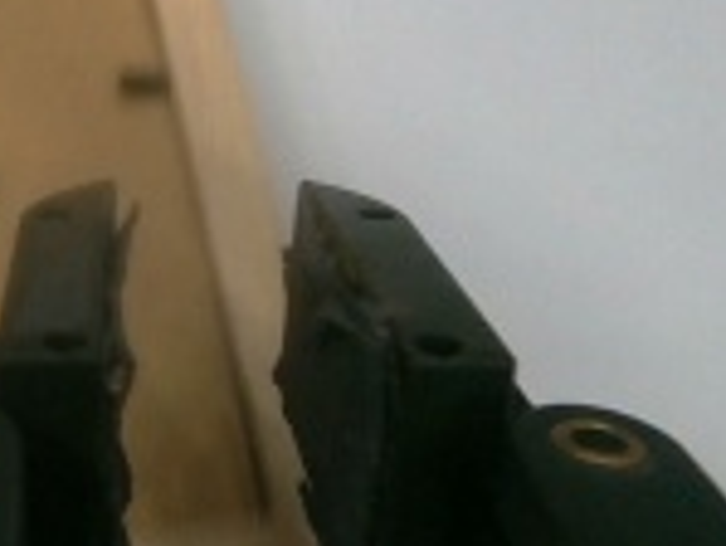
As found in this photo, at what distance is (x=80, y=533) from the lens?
7.5 centimetres

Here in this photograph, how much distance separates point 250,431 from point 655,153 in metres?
0.10

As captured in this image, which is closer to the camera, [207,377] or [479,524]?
[479,524]

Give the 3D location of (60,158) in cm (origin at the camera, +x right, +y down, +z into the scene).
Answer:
(-3.9, -1.5, 13.4)

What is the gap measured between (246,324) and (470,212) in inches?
2.36

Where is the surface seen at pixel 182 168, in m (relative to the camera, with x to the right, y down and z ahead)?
(-0.024, -0.014, 0.138)

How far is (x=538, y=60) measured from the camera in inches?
7.57

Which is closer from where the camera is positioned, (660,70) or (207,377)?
(207,377)

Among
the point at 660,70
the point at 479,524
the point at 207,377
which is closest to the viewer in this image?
the point at 479,524

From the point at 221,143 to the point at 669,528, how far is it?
8.4 cm

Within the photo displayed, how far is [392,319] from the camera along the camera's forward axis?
0.08 metres

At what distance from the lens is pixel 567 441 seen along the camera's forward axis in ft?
0.25

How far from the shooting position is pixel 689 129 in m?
0.19

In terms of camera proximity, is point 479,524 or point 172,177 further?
point 172,177

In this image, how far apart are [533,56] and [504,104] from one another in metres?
0.01

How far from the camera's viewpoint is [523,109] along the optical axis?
0.19 metres

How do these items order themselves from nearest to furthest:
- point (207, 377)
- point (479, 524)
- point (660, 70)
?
point (479, 524) → point (207, 377) → point (660, 70)

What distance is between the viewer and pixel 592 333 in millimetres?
173

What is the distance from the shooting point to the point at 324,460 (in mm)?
87

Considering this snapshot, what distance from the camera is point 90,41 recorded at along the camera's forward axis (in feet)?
0.47

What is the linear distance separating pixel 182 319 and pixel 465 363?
60mm

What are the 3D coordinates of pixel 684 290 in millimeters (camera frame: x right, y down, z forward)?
(47, 2, 180)
